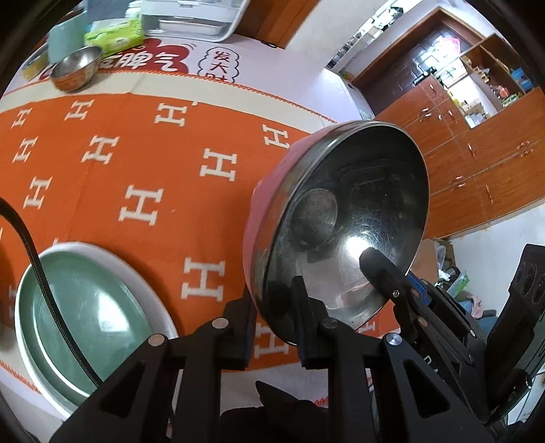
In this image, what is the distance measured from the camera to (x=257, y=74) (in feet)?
1.204

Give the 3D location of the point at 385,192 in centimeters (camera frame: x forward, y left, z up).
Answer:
(12.8, -7.9, 2.6)

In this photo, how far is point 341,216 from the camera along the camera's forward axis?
14.1 cm

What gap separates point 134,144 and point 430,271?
157.7 centimetres

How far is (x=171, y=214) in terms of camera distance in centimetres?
22.1

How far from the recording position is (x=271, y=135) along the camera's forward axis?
322 millimetres

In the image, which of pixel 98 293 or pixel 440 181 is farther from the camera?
pixel 440 181

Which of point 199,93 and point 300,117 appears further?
point 300,117

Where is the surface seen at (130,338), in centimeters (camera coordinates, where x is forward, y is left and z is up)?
(15.6, 14.2, -10.8)

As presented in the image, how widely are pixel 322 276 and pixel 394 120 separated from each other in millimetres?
2158

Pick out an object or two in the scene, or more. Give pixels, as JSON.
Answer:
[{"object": "pale green cup", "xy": [63, 37]}, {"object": "black cable", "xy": [34, 259]}, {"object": "green tissue pack", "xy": [116, 36]}, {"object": "green plate", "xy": [85, 317]}, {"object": "small steel bowl", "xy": [77, 68]}]

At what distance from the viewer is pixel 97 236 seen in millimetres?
174

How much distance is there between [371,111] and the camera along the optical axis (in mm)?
2334

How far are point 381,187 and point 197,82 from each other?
35.4 cm

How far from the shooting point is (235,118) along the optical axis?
0.990 ft

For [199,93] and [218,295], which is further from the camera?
[199,93]

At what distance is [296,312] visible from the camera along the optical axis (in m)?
0.087

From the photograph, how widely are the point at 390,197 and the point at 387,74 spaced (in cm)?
328.9
